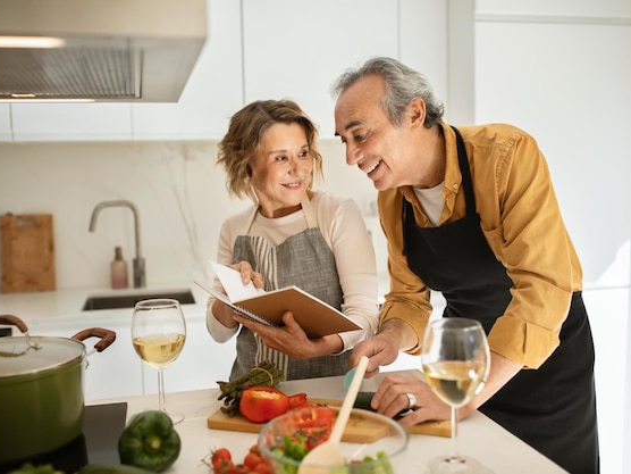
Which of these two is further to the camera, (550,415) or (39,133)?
(39,133)

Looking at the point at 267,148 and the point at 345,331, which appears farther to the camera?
the point at 267,148

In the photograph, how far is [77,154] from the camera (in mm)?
3408

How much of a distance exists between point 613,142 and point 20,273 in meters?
2.91

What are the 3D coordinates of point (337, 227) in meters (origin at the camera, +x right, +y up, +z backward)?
(0.06, 0.03, -1.94)

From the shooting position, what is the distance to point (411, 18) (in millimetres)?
3239

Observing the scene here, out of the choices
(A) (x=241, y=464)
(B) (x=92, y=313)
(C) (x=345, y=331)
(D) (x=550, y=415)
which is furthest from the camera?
(B) (x=92, y=313)

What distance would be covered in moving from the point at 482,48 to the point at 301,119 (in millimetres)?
1330

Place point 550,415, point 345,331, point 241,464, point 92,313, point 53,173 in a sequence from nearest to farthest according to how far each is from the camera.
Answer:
point 241,464, point 345,331, point 550,415, point 92,313, point 53,173

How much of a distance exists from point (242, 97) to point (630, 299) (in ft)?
6.70

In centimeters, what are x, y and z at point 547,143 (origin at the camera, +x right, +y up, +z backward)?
(105, 42, -306)

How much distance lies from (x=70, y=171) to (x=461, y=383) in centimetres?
284

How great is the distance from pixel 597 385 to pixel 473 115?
4.49 ft

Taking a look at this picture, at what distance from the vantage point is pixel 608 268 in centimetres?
316

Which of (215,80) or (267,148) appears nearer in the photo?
(267,148)

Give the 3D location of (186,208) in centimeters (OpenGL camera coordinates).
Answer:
(-67, 15, -351)

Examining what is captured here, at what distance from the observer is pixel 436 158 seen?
183 centimetres

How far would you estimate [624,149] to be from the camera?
314 cm

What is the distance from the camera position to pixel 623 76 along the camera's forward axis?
312 cm

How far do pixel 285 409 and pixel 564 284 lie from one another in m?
0.66

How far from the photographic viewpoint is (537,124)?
3047mm

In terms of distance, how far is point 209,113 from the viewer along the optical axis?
3066mm

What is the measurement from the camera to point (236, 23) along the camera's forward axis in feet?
10.0
